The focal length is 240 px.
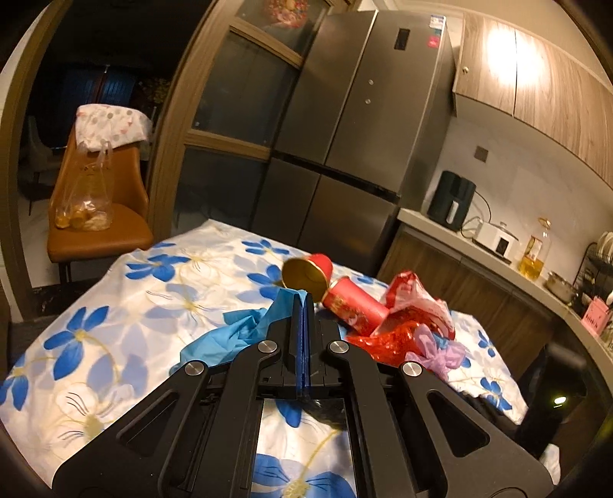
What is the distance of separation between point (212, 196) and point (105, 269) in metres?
0.675

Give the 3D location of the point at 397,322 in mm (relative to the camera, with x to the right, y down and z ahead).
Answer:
(138, 115, 310)

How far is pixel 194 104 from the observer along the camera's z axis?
0.780 m

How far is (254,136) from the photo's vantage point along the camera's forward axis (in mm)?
1167

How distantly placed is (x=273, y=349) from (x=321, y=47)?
138.9cm

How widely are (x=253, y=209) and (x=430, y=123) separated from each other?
105.4 centimetres

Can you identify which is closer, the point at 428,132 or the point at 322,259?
the point at 322,259

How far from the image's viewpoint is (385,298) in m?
0.332

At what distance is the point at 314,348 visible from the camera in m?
0.083

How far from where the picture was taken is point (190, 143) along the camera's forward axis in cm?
86.6

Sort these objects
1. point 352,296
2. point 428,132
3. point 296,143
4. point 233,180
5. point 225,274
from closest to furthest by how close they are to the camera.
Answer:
point 352,296
point 225,274
point 428,132
point 296,143
point 233,180

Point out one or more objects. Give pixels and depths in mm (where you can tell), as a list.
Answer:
- red tube (353, 310): 291 mm
- floral tablecloth (115, 307): 188 mm
- purple bag (441, 353): 236 mm
- red plastic wrap (414, 307): 302 mm
- blue glove (245, 333)
- dark bin (552, 398)

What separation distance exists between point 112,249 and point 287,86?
47.34 inches

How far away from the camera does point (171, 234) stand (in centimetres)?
100.6

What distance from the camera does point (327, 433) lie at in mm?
154

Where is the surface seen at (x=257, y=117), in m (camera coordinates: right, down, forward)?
(-0.249, -0.681, 1.113)

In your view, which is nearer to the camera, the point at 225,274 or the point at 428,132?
the point at 225,274

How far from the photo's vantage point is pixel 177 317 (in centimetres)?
21.5
